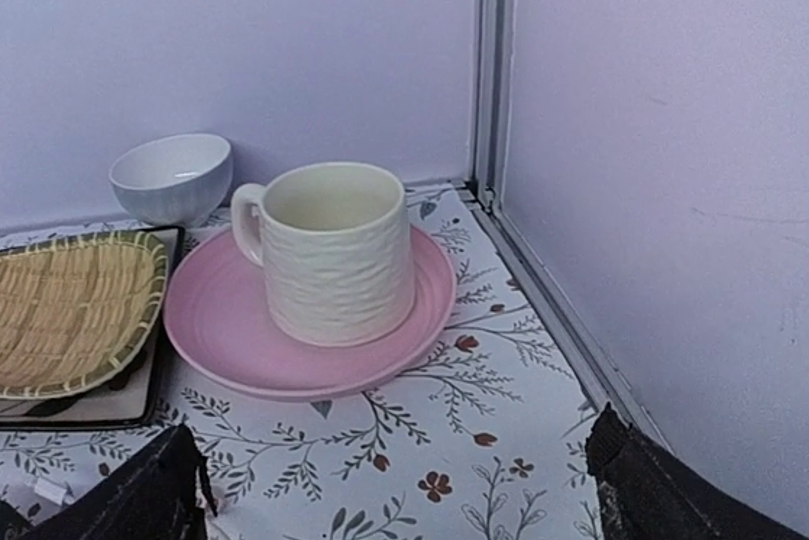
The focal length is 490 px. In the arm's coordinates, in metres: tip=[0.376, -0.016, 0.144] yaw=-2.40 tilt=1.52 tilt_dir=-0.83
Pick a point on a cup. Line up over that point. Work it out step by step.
Cup: pixel (314, 281)
Spot straight below the gripper: below the image
Error right in the image ≈ -0.044 m
Error up in the image ≈ 0.161 m
Image right, in the arm's axes = (cos(yaw), sin(yaw)) = (cos(-2.40), sin(-2.40)) = (-0.737, -0.675)
Image up, in the arm's axes = (-sin(yaw), cos(yaw)) = (0.675, -0.737)
Move = error right × image right + error up × image up = -0.044 × (-0.737, -0.675) + 0.161 × (0.675, -0.737) = (0.141, -0.089) m
Target = tip + move = (0.376, -0.016) + (0.141, -0.089) = (0.517, -0.105) m
Length of the move = √(0.141² + (-0.089)²) = 0.167 m
Lined up already (within 0.02 m)? 0.167 ≥ 0.02, so no
